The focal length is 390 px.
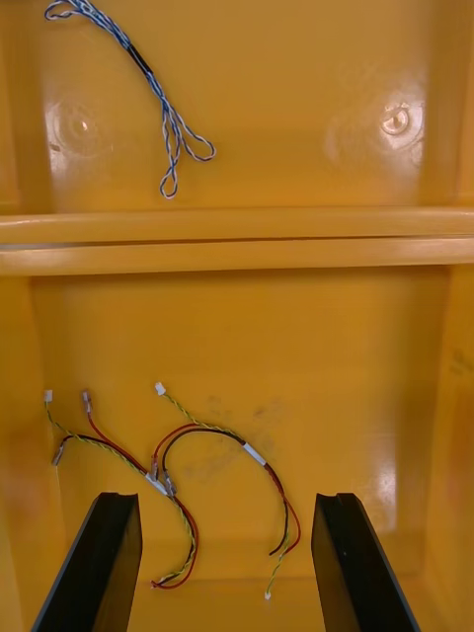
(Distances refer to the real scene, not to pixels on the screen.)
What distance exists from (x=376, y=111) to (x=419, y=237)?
0.10 meters

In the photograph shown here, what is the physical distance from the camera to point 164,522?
315 millimetres

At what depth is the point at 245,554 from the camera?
12.73 inches

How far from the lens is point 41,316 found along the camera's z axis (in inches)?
10.98

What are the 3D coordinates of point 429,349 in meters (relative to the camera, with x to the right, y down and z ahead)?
(0.150, 0.025, 0.289)

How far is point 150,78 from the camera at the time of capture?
24.7 cm

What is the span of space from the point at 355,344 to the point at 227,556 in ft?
0.68

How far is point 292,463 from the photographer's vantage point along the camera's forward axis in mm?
307

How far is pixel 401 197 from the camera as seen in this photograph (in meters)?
0.27

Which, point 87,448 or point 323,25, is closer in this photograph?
point 323,25

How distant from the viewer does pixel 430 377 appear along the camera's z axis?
0.29 meters

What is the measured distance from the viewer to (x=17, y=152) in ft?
0.84

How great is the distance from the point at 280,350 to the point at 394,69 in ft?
0.66

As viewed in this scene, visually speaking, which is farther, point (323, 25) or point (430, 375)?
point (430, 375)

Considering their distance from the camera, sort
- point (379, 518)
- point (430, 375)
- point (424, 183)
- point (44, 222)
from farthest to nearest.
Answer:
point (379, 518)
point (430, 375)
point (424, 183)
point (44, 222)

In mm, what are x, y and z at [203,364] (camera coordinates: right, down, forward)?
(-18, 36, 289)

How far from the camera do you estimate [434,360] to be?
0.955 ft

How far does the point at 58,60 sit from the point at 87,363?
7.96 inches

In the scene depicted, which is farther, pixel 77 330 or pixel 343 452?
pixel 343 452

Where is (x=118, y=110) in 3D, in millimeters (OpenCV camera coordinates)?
(-71, -134, 252)

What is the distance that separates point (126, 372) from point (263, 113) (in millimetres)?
204

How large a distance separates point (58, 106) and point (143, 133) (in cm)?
5.7

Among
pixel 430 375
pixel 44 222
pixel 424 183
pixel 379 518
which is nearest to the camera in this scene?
pixel 44 222
